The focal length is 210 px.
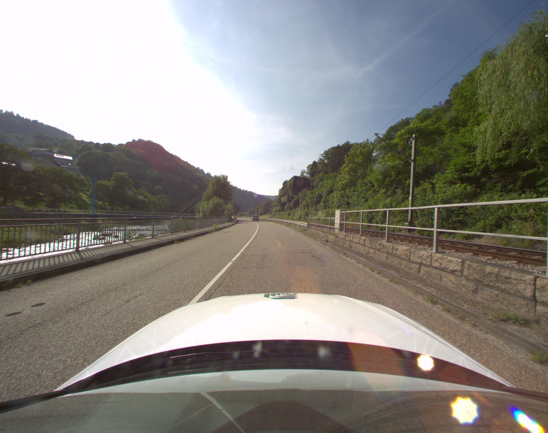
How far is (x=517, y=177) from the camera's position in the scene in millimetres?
11916

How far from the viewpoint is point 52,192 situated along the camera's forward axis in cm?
7254

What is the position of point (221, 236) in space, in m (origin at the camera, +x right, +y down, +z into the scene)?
(-4.44, 1.63, 16.06)

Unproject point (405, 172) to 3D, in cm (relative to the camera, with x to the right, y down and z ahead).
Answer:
(1619, -536, 2604)

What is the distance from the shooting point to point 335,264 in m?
6.43

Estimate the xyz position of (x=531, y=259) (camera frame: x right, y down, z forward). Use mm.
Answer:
(6636, 1149, 5371)

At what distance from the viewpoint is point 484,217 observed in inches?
421

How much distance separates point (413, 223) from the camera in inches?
601

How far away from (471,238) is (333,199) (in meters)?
30.8

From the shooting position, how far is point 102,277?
5.18m

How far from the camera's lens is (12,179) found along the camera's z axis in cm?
6337

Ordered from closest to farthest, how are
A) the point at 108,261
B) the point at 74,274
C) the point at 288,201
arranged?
the point at 74,274, the point at 108,261, the point at 288,201

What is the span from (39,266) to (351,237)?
10.3 m

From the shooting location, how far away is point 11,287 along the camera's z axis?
14.6 ft

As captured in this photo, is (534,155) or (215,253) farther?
(534,155)

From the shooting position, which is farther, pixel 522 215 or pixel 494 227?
pixel 494 227

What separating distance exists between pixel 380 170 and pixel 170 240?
77.0 ft

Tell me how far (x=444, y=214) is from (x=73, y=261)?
17.4 metres

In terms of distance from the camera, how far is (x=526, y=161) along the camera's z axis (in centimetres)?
1252

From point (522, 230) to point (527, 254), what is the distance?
119 inches

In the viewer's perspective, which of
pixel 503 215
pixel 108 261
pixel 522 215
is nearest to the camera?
pixel 108 261

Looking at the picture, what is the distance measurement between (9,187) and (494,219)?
108 metres

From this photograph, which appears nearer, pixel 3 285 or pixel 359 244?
pixel 3 285
